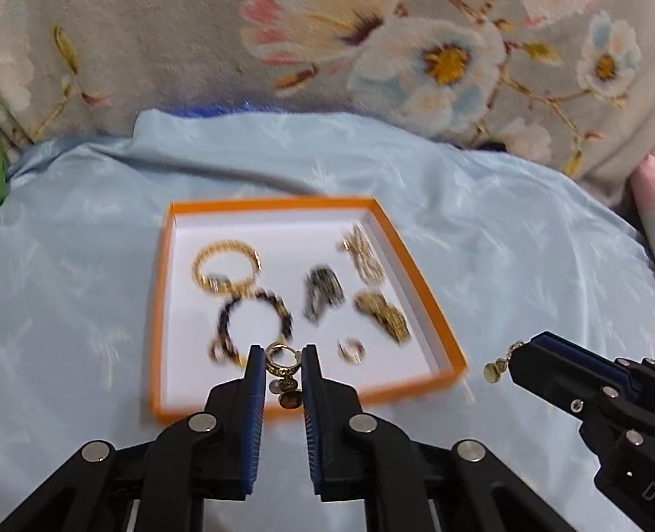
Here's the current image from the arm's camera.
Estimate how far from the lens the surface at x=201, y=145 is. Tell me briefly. Somewhere near 14.1 inches.
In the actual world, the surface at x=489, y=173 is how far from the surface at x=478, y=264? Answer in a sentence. I get 7.0 inches.
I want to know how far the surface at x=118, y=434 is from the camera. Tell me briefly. 6.8 inches, roughly.
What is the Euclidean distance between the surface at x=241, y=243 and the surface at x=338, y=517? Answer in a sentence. It comes to 9.3 inches.
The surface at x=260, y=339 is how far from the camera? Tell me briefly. Estimated at 9.9 inches.
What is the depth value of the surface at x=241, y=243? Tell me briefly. Close to 12.3 inches.
